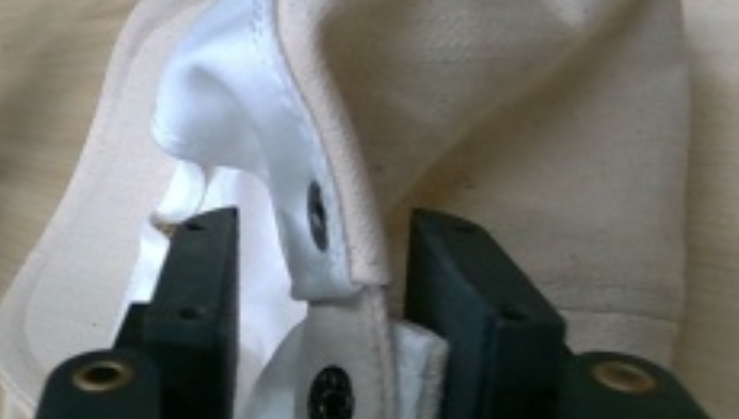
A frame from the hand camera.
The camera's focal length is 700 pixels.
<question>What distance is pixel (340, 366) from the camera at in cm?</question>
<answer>Approximately 8.4 centimeters</answer>
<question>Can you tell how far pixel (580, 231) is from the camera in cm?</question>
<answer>Approximately 13.5 centimeters</answer>
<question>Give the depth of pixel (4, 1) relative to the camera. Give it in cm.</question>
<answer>Approximately 43.0 centimeters</answer>
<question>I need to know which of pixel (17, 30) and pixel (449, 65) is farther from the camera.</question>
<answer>Pixel (17, 30)</answer>
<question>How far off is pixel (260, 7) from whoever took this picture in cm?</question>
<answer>Approximately 9.3 centimeters</answer>
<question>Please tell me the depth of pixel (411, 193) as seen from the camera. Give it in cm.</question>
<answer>Approximately 12.3 centimeters</answer>
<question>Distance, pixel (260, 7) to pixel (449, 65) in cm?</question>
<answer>Approximately 2.9 centimeters</answer>
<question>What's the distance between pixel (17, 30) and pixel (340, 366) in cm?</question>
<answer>Approximately 41.0 centimeters</answer>
